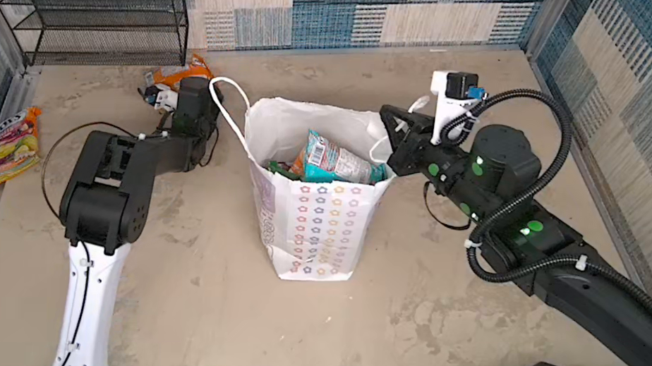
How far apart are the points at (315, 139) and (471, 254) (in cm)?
29.3
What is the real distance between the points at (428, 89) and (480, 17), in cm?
66.0
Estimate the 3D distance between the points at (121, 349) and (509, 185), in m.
0.62
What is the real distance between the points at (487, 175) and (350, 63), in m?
0.69
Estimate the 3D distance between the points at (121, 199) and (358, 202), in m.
0.32
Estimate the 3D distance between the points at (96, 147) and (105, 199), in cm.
7.1
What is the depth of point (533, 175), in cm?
56.5
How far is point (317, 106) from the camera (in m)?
0.81
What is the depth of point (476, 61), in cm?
124.9
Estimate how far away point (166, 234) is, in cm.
95.6
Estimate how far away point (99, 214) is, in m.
0.63
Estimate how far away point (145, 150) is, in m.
0.66
